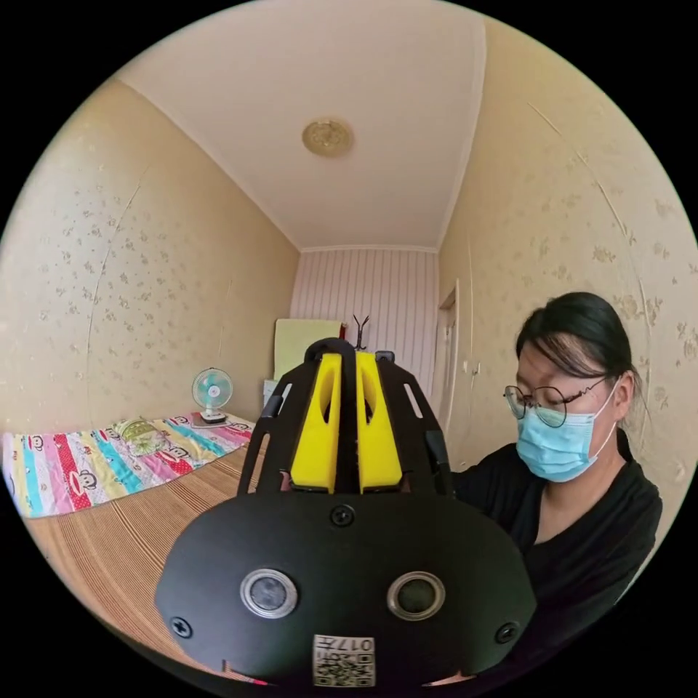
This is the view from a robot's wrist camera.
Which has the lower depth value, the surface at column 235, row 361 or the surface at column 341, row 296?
The surface at column 235, row 361

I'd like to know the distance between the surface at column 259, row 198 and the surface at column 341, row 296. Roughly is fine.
Roughly 1.6 m

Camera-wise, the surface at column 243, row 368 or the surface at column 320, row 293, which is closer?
The surface at column 243, row 368

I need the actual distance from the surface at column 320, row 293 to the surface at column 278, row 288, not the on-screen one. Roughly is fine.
Roughly 0.6 m

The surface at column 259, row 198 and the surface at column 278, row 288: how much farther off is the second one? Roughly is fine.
Roughly 0.8 m

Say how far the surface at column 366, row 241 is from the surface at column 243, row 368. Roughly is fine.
Roughly 2.3 m

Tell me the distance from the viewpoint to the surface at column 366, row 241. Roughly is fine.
Roughly 2.6 m

